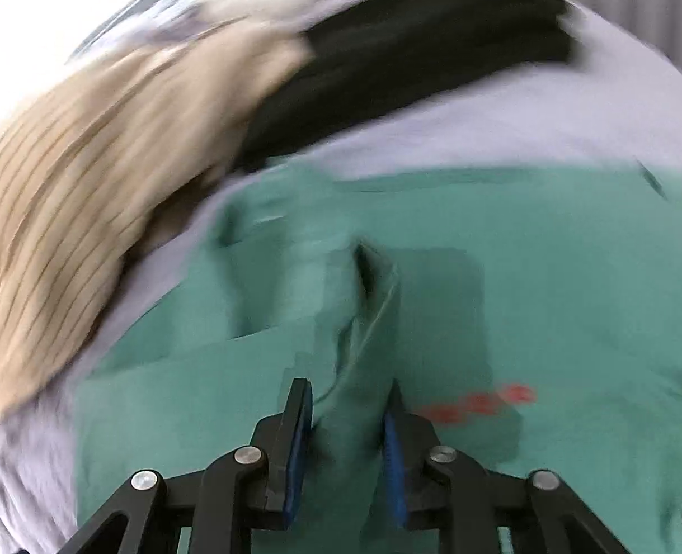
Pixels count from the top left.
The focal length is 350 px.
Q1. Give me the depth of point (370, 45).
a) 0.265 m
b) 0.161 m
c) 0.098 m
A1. a

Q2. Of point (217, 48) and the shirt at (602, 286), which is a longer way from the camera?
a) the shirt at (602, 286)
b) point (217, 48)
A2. b

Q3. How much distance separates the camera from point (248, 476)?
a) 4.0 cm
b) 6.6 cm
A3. b

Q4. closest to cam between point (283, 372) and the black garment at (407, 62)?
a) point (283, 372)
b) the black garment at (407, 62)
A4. a

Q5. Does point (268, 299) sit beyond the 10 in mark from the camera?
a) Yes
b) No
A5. b

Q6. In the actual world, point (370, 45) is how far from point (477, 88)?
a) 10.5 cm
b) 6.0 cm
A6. a

